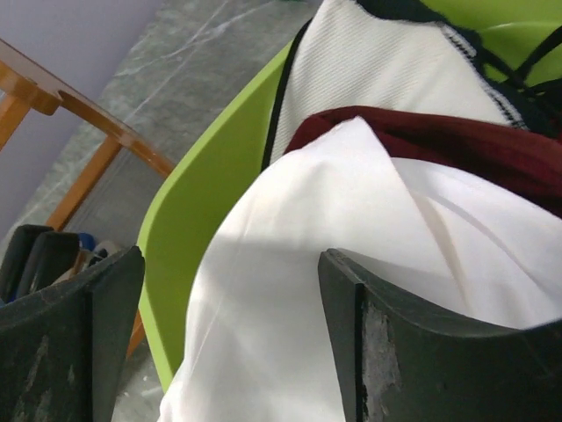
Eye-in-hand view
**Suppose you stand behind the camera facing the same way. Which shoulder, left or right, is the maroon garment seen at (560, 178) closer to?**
Right

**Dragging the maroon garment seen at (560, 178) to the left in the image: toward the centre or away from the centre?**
Toward the centre

